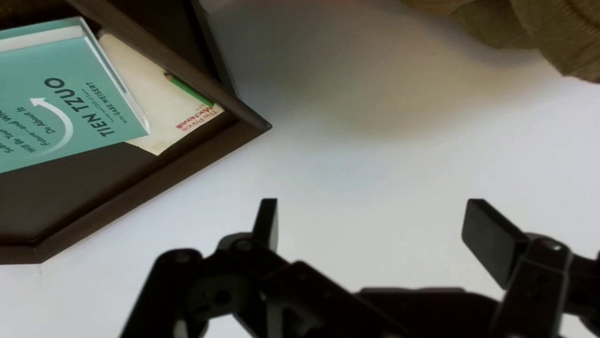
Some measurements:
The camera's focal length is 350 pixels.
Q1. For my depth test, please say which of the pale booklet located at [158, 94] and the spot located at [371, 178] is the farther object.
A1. The more distant is the spot located at [371, 178].

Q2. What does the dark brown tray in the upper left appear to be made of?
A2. The tray appears to be made of wood.

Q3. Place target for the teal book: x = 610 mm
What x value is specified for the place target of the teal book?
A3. 610 mm

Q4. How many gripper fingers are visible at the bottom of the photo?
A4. Two fingers

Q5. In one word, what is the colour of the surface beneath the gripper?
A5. White

